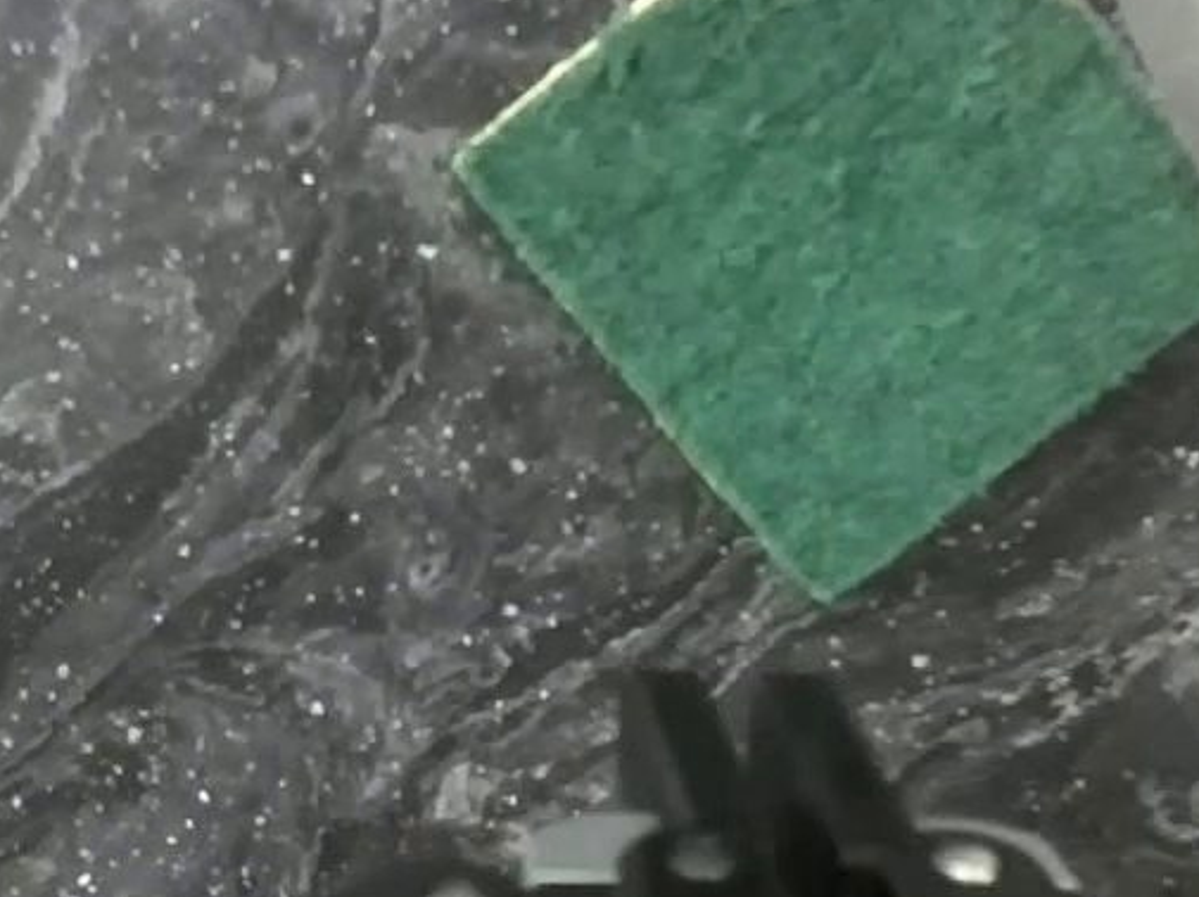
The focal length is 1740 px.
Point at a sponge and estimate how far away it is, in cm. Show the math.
Position in the image: (848, 200)
Edges: (627, 382), (1089, 14)
Apparent size = sqrt((1089 - 627)^2 + (382 - 14)^2) = 591 px
Physical size ≈ 7.4 cm
Depth = focal length * physical size / apparent size = 1740 * 7.4 / 591 = 21.8 cm
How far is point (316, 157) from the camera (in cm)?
24.0
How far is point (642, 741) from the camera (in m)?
0.16
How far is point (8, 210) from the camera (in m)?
0.25
